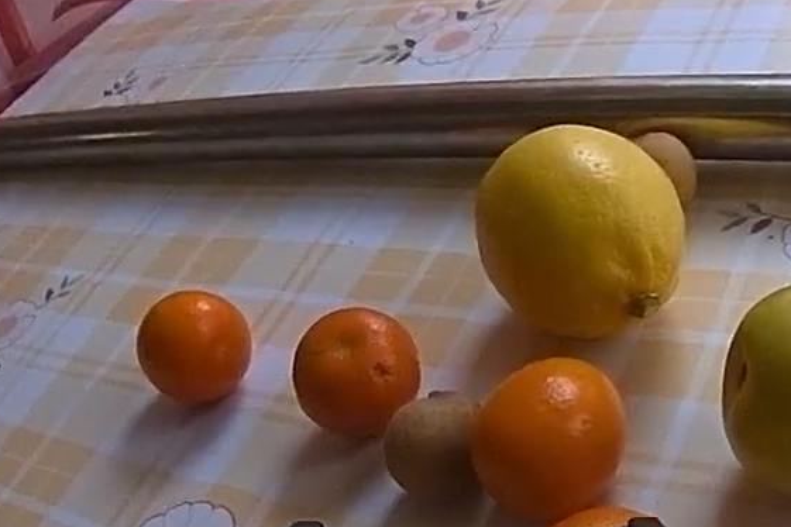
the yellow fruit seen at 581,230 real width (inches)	2.2
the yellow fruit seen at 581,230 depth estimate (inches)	10.4
